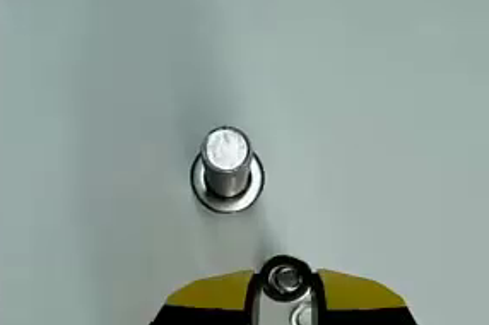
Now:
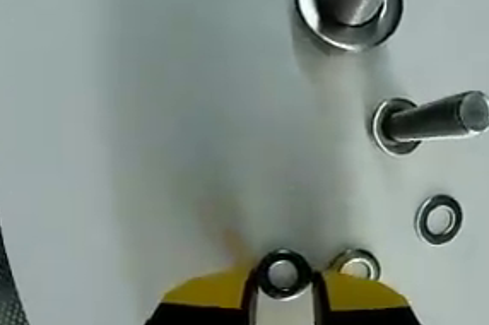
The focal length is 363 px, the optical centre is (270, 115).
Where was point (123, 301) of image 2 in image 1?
out of view
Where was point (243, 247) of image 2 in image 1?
out of view
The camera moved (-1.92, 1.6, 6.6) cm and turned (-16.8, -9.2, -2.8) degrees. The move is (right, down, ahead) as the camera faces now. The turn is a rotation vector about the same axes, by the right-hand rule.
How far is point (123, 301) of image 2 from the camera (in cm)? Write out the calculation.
In image 1: out of view, so can't triangulate
Depth ≈ 12.7 cm
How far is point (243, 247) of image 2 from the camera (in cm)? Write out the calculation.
In image 1: out of view, so can't triangulate
Depth ≈ 12.7 cm
